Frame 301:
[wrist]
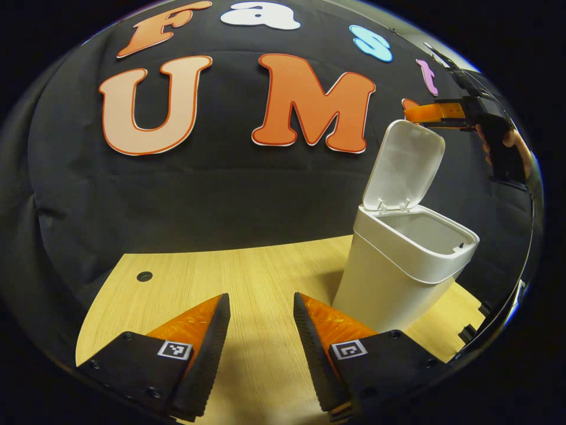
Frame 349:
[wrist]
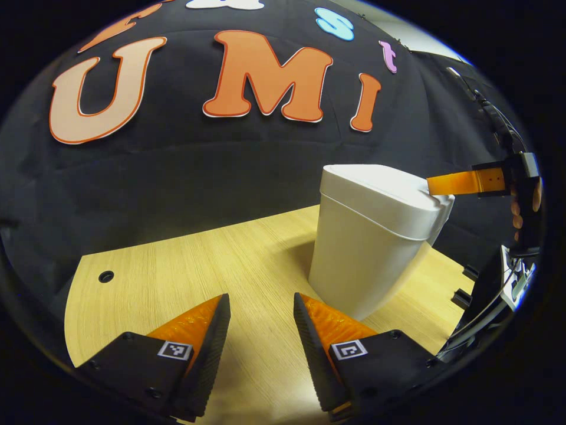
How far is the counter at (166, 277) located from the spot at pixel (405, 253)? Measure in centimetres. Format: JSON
{"answer_cm": 48.4}

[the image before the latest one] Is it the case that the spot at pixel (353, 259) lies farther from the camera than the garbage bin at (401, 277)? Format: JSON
{"answer": true}

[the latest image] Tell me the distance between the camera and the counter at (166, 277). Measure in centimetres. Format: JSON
{"answer_cm": 36.9}

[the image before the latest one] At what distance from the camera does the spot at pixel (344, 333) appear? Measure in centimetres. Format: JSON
{"answer_cm": 8.3}

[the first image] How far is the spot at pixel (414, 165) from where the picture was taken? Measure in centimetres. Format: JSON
{"answer_cm": 29.7}

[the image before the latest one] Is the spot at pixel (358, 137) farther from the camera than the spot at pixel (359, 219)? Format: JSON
{"answer": true}

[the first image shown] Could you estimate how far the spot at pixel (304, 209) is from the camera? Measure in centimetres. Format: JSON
{"answer_cm": 57.0}

